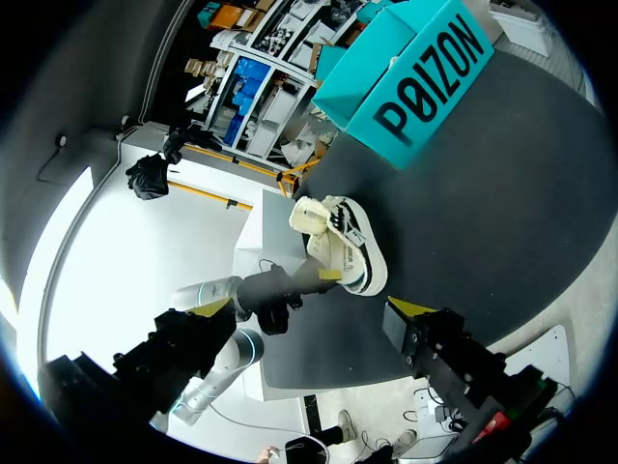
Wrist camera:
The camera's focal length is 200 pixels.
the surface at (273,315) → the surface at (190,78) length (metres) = 4.82
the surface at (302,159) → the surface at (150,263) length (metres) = 2.16
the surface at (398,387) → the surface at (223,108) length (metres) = 3.29
